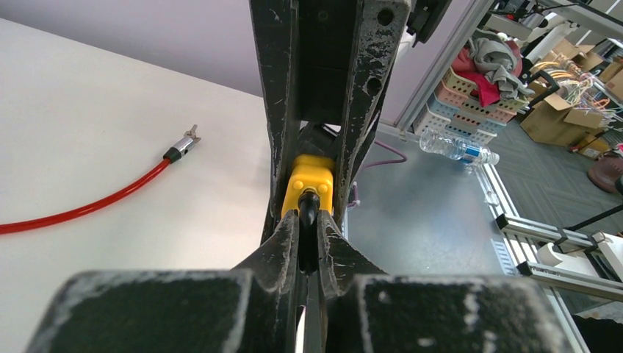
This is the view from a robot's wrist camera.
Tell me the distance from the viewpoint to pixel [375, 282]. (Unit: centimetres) 3.5 cm
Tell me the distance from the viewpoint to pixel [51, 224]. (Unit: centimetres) 41.9 cm
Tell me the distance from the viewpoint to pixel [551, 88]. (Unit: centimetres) 162.0 cm
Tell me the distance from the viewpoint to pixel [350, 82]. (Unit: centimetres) 16.1 cm
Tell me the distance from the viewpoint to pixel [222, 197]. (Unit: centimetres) 53.7 cm
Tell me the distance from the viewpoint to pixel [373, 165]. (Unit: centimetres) 72.2 cm
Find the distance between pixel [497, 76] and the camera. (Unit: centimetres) 70.2 cm
